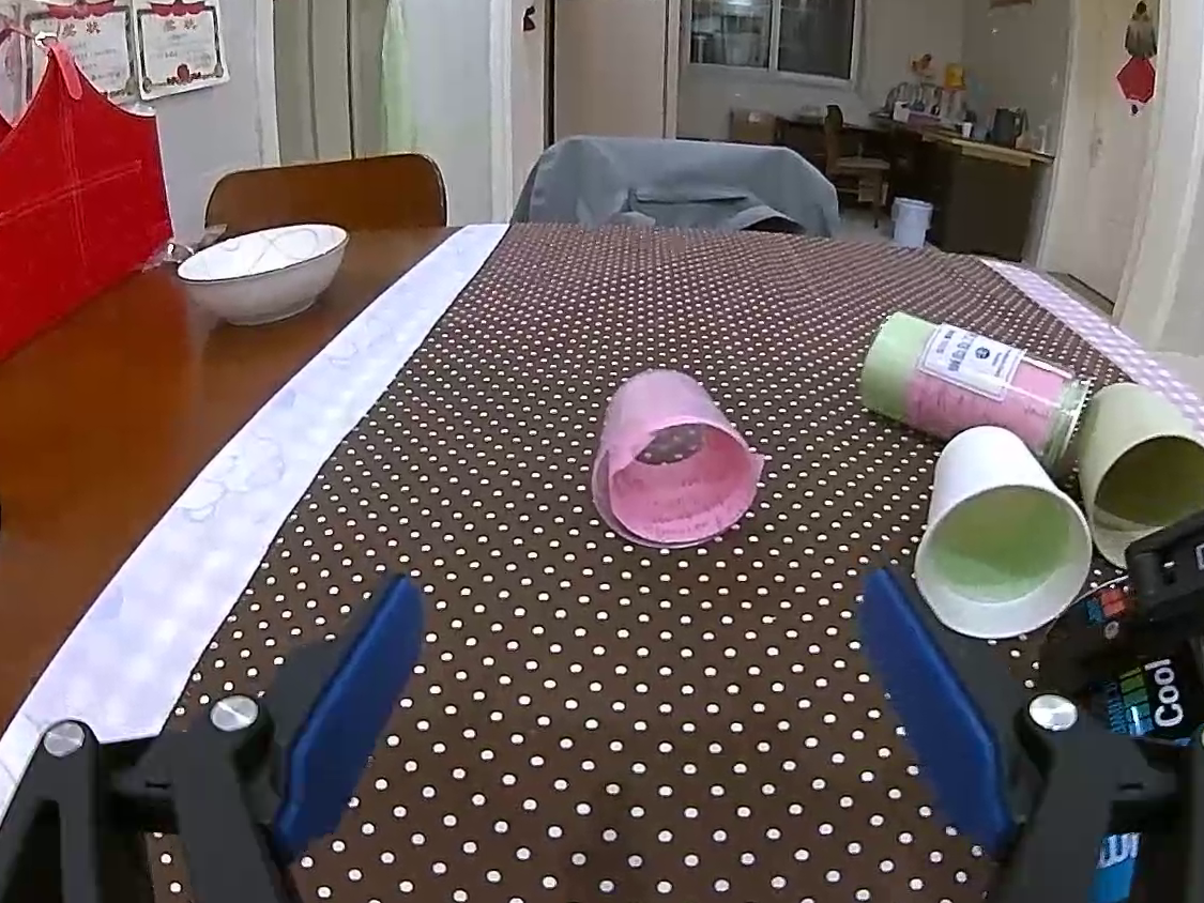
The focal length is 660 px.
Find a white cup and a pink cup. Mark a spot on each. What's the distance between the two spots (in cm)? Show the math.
White cup: pixel (1005, 549), depth ≈ 24.7 cm
Pink cup: pixel (672, 472), depth ≈ 29.8 cm
Gap in the image plane ≈ 14.5 cm
Depth gap = 29.8 - 24.7 = 5.1 cm
Distance = sqrt(gap in the image plane^2 + depth gap^2) = sqrt(14.5^2 + 5.1^2) = 15.4 cm
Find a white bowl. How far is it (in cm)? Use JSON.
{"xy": [256, 278], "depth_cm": 47.7}
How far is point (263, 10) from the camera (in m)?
1.143
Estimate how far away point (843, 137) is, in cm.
434.9
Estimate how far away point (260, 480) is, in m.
0.315
